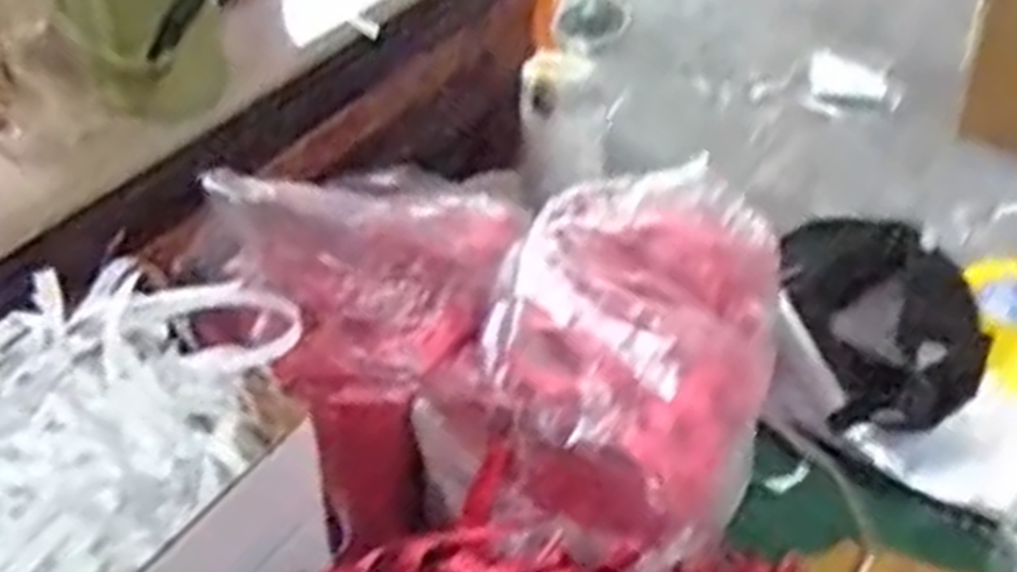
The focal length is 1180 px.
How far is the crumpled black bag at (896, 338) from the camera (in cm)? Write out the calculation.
Endpoints: (886, 219), (886, 431)
True size ≈ 16.2 cm
Apparent size = 431 − 219 = 212 px
Distance = focal length × true size / apparent size = 1180 × 16.2 / 212 = 90.2 cm
